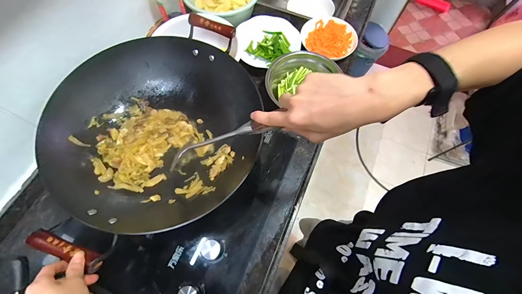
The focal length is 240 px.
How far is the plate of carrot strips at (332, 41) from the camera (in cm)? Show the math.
Endpoints: (301, 38), (358, 38)
Real size ≈ 18.5 cm
Apparent size = 358 − 301 = 57 px
Depth = focal length × real size ÷ apparent size = 240 × 18.5 ÷ 57 = 77.9 cm
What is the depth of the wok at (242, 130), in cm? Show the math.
Endpoints: (198, 14), (91, 273)
Real size ≈ 59.5 cm
Apparent size = √((198 − 91)² + (273 − 14)²) = 280 px
Depth = focal length × real size ÷ apparent size = 240 × 59.5 ÷ 280 = 51.0 cm
